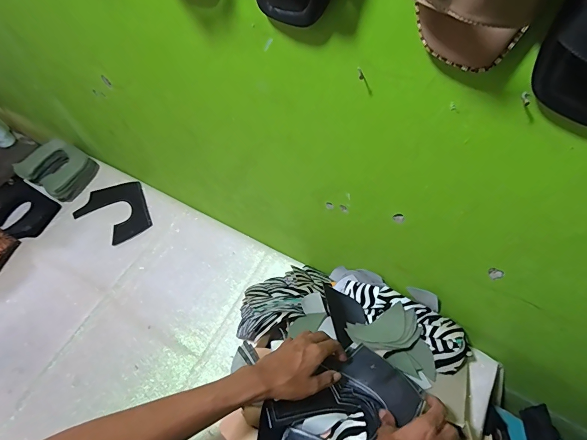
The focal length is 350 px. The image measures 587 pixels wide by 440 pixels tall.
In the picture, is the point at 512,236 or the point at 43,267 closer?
the point at 512,236

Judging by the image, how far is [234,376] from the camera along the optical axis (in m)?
0.448

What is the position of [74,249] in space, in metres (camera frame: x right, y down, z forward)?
(-0.516, 0.069, 0.820)

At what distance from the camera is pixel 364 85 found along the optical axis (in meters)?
0.358

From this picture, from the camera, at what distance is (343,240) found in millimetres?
635

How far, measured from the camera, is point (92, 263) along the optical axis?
0.801 meters

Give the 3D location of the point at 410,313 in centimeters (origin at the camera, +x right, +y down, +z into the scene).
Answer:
(21.2, 16.9, 62.8)

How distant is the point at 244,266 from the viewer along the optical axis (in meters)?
0.800

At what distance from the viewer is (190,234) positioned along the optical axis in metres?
0.849

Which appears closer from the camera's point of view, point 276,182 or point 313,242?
point 276,182

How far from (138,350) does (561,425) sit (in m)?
0.918

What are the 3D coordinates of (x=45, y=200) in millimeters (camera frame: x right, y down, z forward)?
(-628, -48, 882)

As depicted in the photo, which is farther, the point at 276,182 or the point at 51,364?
the point at 51,364

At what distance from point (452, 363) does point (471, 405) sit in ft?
0.281

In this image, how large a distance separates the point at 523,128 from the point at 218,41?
1.107 ft

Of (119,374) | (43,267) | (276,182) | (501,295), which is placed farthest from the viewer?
(43,267)

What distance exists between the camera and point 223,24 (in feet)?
1.269

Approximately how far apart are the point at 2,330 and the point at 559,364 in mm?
1067

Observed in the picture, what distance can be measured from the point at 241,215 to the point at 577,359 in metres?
0.655

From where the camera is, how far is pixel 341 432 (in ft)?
1.654

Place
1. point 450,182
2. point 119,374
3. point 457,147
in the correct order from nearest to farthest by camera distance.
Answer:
1. point 457,147
2. point 450,182
3. point 119,374

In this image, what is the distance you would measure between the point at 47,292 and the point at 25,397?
0.209 meters

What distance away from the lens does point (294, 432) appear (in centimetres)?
51.3
